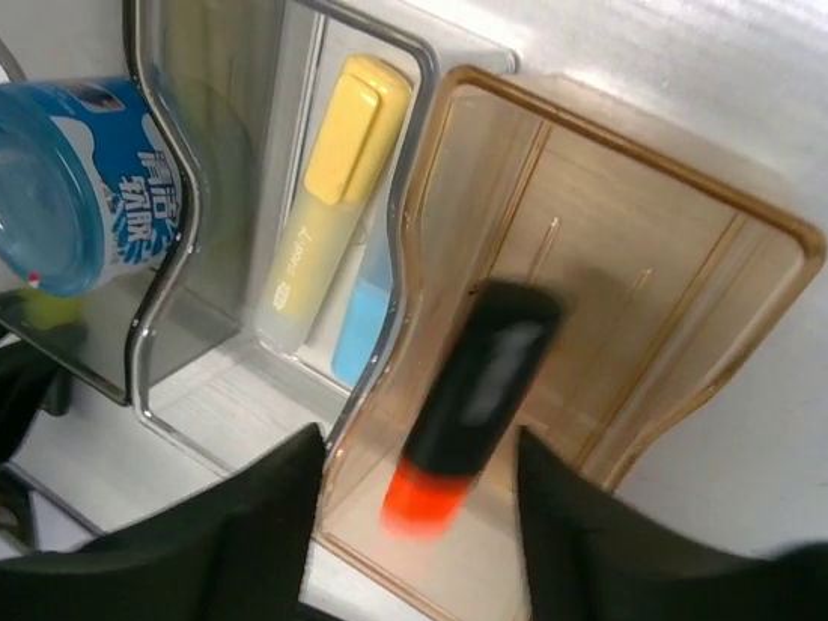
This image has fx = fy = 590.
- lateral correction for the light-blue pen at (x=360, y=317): left
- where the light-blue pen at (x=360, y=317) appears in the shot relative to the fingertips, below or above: above
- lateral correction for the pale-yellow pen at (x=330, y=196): left
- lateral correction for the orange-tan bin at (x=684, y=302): right
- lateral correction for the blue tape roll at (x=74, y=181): left
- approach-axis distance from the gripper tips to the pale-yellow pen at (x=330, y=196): 8.6 cm
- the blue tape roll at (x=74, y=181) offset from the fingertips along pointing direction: 6.6 cm
